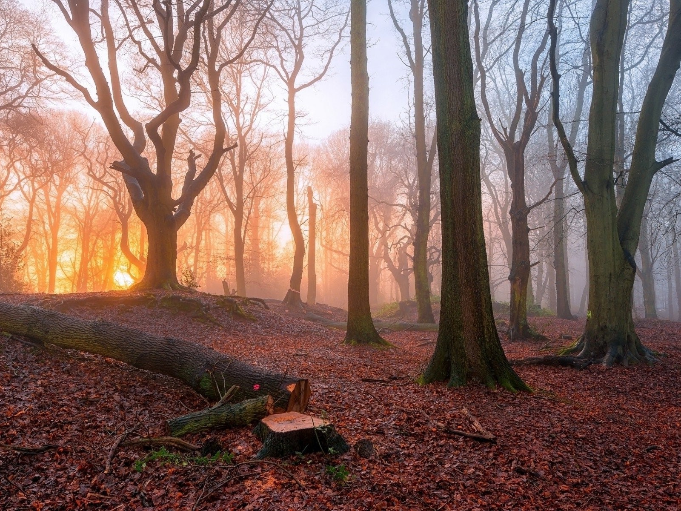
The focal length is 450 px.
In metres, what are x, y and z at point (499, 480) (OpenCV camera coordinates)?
(1.26, 1.78, 3.65)

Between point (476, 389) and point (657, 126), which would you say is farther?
point (657, 126)

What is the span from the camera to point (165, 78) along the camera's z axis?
13.3m

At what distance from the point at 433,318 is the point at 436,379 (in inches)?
367

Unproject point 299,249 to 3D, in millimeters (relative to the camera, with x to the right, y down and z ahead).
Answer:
(-1684, -251, 18332)

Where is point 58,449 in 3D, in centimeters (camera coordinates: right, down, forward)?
(-252, 174, 394)

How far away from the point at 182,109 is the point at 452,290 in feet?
29.7

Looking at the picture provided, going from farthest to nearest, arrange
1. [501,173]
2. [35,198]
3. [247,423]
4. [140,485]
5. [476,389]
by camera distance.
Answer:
[501,173] > [35,198] > [476,389] > [247,423] > [140,485]

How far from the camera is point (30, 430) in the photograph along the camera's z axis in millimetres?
4140

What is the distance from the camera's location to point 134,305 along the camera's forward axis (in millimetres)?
10975

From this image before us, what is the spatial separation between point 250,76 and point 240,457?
68.2ft

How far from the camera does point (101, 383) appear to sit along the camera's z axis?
5434 mm

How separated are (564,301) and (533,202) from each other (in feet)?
54.9

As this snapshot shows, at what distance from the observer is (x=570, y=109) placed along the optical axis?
2609 cm

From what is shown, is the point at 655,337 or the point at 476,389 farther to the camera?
the point at 655,337

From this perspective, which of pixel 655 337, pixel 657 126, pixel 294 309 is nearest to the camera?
pixel 657 126

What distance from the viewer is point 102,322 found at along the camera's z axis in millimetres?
6293

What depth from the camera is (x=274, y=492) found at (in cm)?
334

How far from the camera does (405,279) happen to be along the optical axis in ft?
97.9

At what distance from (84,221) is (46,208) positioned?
250cm

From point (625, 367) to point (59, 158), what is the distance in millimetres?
27837

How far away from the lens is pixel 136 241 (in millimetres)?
34602
